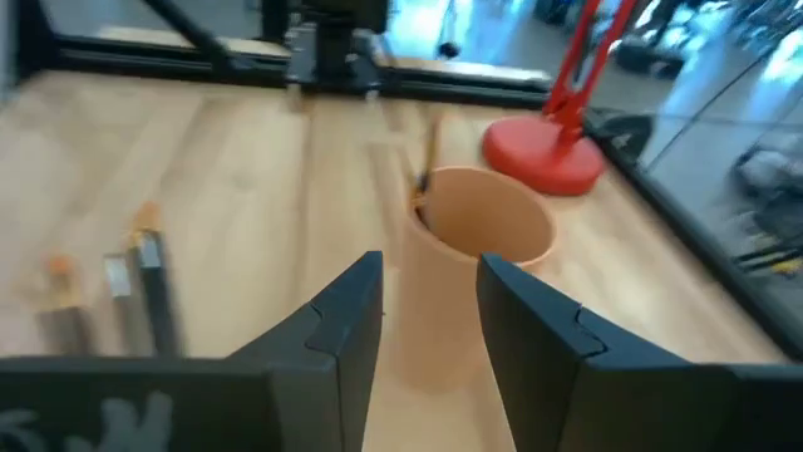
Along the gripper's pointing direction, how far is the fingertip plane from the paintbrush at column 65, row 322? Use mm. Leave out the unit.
129

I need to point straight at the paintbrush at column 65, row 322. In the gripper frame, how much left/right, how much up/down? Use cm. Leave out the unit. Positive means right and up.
-22.8, -9.5

